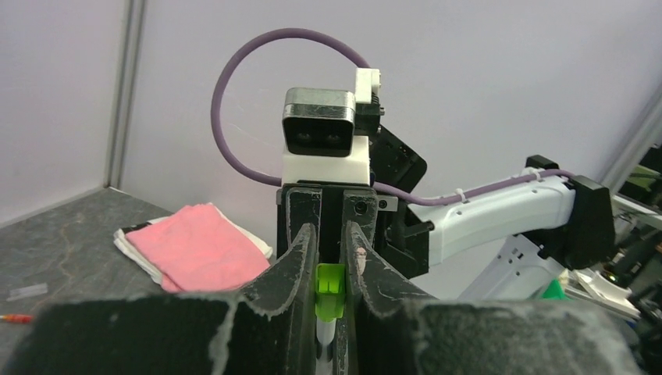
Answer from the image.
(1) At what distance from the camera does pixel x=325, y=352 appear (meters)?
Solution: 0.172 meters
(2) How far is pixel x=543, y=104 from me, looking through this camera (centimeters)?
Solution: 64.5 centimeters
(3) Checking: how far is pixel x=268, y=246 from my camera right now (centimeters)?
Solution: 77.3 centimeters
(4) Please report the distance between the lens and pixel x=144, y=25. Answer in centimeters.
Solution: 71.7 centimeters
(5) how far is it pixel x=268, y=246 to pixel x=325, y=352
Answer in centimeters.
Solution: 62.2 centimeters
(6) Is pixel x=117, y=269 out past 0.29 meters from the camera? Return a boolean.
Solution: true
